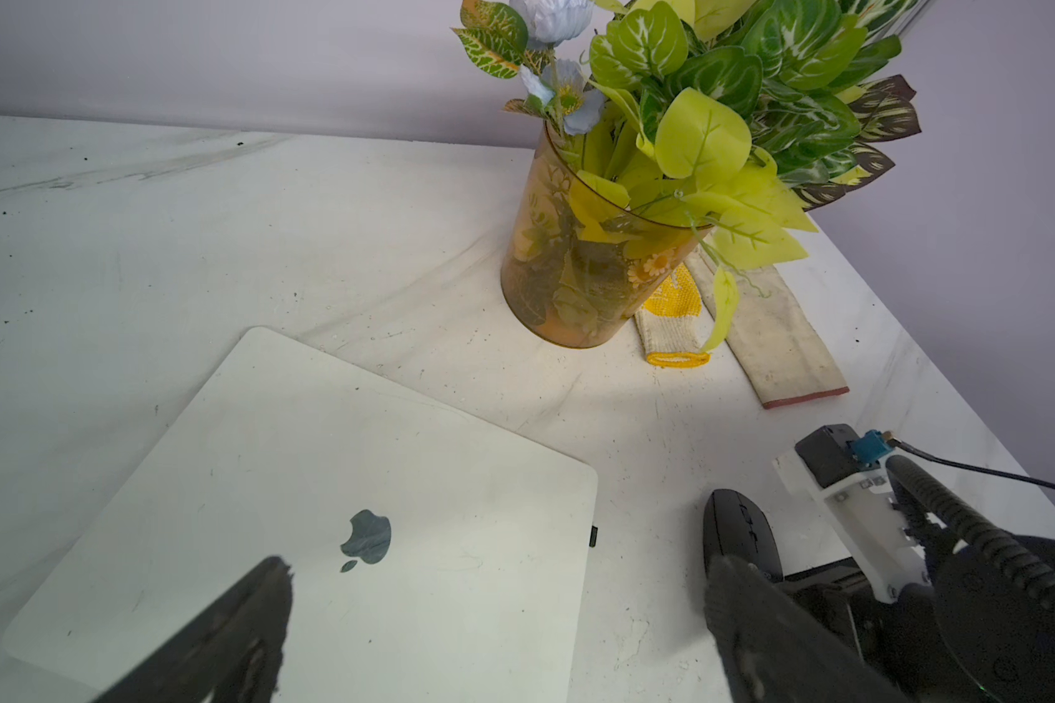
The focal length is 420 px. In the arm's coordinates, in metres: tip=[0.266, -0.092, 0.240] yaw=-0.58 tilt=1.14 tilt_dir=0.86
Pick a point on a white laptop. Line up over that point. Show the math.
White laptop: pixel (432, 625)
Going straight down, the gripper lands at: (418, 646)
Error right in the picture ≈ 0.007 m
Error up in the picture ≈ 0.011 m
Picture right, in the arm's axes = (cos(yaw), sin(yaw)) = (cos(-0.58), sin(-0.58)) = (0.836, -0.548)
Picture up, in the arm's axes = (-sin(yaw), cos(yaw)) = (0.548, 0.836)
Move = error right · picture right + error up · picture up = 0.007 · (0.836, -0.548) + 0.011 · (0.548, 0.836) = (0.012, 0.005) m
Target = tip + move = (0.266, -0.092) + (0.012, 0.005) = (0.278, -0.087) m
Distance to move = √(0.012² + 0.005²) = 0.013 m
Lined up to begin with (within 0.02 m)? 0.013 < 0.02, so yes
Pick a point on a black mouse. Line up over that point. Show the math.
Black mouse: pixel (739, 534)
Going straight down, the gripper lands at: (418, 646)
Error right in the picture ≈ 0.244 m
Error up in the picture ≈ 0.070 m
Picture right, in the arm's axes = (cos(yaw), sin(yaw)) = (cos(-0.58), sin(-0.58)) = (0.836, -0.548)
Picture up, in the arm's axes = (-sin(yaw), cos(yaw)) = (0.548, 0.836)
Move = error right · picture right + error up · picture up = 0.244 · (0.836, -0.548) + 0.070 · (0.548, 0.836) = (0.242, -0.075) m
Target = tip + move = (0.266, -0.092) + (0.242, -0.075) = (0.508, -0.167) m
Distance to move = √(0.242² + (-0.075)²) = 0.253 m
Lined up to begin with (within 0.02 m)? 0.253 ≥ 0.02, so no
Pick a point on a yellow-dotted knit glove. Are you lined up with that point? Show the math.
Yellow-dotted knit glove: pixel (664, 319)
Going straight down, the gripper lands at: (418, 646)
Error right in the picture ≈ 0.239 m
Error up in the picture ≈ 0.288 m
Picture right, in the arm's axes = (cos(yaw), sin(yaw)) = (cos(-0.58), sin(-0.58)) = (0.836, -0.548)
Picture up, in the arm's axes = (-sin(yaw), cos(yaw)) = (0.548, 0.836)
Move = error right · picture right + error up · picture up = 0.239 · (0.836, -0.548) + 0.288 · (0.548, 0.836) = (0.358, 0.110) m
Target = tip + move = (0.266, -0.092) + (0.358, 0.110) = (0.624, 0.018) m
Distance to move = √(0.358² + 0.110²) = 0.375 m
Lined up (within 0.02 m)? 0.375 ≥ 0.02, so no
